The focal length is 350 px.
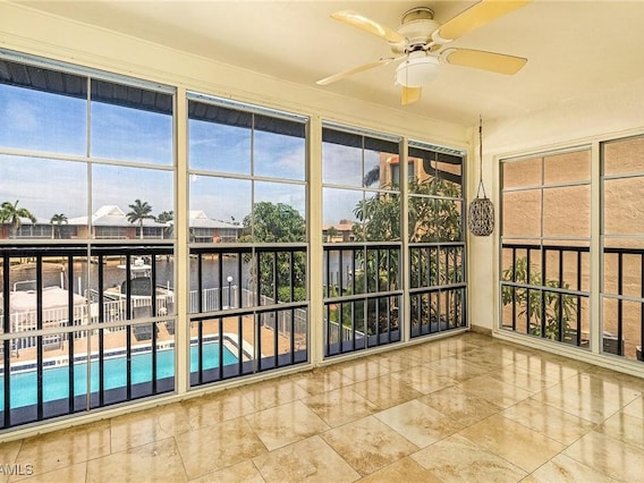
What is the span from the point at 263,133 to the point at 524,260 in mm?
3561

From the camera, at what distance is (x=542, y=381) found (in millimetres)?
3315

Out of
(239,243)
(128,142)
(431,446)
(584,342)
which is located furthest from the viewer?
(584,342)

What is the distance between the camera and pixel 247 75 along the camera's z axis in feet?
10.4

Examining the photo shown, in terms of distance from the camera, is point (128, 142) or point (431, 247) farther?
point (431, 247)

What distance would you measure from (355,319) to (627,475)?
246 cm

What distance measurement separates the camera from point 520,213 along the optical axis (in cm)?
452

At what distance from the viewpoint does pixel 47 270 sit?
100 inches

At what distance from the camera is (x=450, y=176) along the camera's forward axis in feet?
15.8

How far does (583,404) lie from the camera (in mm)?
2874

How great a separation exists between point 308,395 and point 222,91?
9.03 feet

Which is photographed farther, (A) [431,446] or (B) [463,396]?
(B) [463,396]

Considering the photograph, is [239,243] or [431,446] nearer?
[431,446]

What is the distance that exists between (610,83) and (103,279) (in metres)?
4.96

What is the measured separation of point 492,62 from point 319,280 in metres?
2.37

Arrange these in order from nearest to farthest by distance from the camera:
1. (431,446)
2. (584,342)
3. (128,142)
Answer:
(431,446), (128,142), (584,342)

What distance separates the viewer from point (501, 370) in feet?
11.7

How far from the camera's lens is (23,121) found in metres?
2.40

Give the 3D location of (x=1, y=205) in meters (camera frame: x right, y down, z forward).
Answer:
(-2.17, -0.24, 2.35)

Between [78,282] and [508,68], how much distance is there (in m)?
3.40

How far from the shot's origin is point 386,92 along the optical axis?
12.1 ft

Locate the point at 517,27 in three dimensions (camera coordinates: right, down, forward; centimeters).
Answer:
(139, -151, 251)

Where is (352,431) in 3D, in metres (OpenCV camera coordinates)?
(0.21, 1.33, 2.46)
